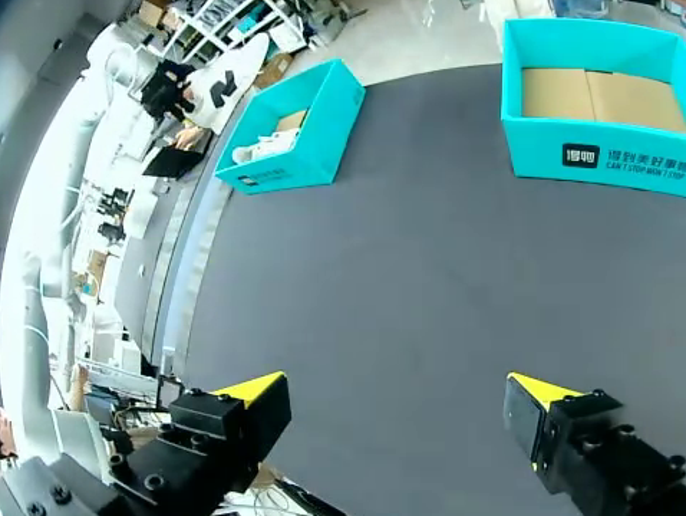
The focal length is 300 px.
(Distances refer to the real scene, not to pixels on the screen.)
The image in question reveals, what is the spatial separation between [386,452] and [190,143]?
5.820 feet

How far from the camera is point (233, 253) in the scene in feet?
2.797

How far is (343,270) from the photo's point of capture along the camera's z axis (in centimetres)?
58.0

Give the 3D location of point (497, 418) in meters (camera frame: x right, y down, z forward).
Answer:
(0.207, 0.227, 0.337)

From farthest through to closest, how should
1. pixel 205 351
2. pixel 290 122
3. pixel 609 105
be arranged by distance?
pixel 290 122 > pixel 205 351 > pixel 609 105

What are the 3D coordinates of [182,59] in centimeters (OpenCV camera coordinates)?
(-264.7, -301.2, 344.9)

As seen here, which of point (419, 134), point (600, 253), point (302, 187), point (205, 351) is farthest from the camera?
point (205, 351)

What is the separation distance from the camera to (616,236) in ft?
0.991

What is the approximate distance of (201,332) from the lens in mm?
855

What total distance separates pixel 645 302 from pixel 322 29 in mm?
3597

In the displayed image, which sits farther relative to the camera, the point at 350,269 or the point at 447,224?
the point at 350,269

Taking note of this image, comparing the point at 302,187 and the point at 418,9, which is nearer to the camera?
the point at 302,187

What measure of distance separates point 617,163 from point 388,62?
2.282 meters

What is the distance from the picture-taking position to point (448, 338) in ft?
1.379

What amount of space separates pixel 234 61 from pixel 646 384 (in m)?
0.984

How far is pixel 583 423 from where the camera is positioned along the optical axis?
0.058 metres

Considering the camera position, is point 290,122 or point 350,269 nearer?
point 350,269

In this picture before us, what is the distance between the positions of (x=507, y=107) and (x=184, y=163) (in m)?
1.527

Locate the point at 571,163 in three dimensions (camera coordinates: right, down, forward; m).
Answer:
(0.325, -0.145, 0.330)

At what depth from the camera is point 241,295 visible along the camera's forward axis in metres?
0.765

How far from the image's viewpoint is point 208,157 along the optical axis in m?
1.346

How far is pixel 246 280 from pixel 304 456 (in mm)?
454

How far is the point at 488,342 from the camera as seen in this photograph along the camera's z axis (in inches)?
15.02
